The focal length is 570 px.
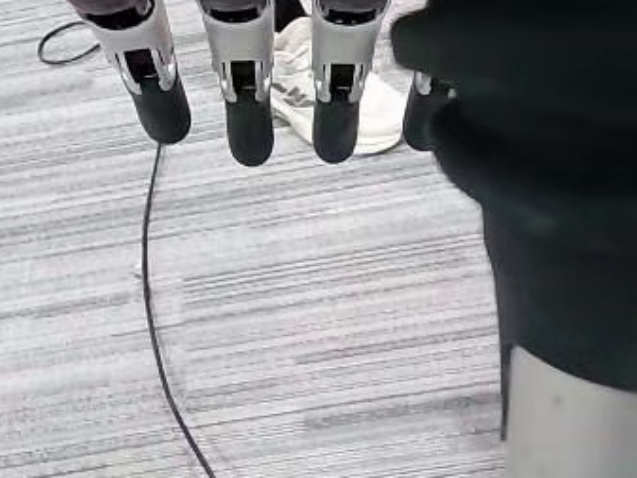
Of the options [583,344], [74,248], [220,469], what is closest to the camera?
[583,344]

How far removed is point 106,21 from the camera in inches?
4.91

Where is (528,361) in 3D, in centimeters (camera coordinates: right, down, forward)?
(2.9, 1.7, 7.8)

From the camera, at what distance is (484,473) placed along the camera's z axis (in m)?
0.518

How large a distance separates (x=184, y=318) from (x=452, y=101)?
59.8cm

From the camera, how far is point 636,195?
5.9 cm

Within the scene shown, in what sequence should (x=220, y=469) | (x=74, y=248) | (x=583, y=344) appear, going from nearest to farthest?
(x=583, y=344)
(x=220, y=469)
(x=74, y=248)

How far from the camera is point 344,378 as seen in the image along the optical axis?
0.579 metres

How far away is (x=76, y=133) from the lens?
0.826 metres

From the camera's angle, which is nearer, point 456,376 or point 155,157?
point 456,376

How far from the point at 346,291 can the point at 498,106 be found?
57.5cm

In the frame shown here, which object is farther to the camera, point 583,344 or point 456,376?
point 456,376

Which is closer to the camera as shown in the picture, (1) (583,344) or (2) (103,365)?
(1) (583,344)

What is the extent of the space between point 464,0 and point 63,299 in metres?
0.693

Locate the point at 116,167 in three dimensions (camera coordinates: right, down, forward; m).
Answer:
(-0.272, -0.095, 0.781)

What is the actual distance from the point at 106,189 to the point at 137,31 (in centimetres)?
67.3

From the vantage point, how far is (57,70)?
0.902 metres

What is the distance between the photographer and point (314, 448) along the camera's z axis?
1.784 feet

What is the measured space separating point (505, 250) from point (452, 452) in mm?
511

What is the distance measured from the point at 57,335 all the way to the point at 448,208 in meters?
0.475

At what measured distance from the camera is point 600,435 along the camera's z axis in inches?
2.95

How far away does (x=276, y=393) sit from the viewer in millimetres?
577

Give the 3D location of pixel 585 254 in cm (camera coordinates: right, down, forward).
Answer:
(2.9, 0.2, 6.4)
